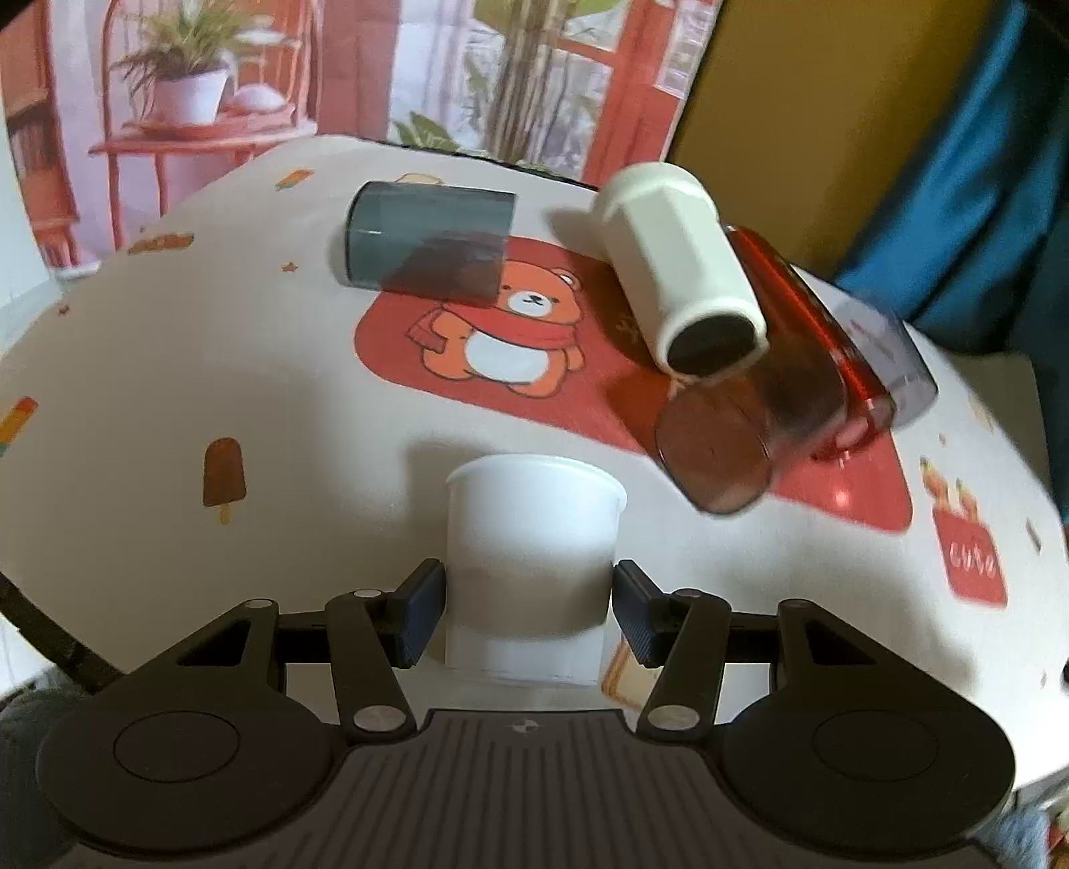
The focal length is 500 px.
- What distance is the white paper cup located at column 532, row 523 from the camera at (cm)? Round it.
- 14 cm
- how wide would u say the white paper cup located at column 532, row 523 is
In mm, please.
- 49 mm
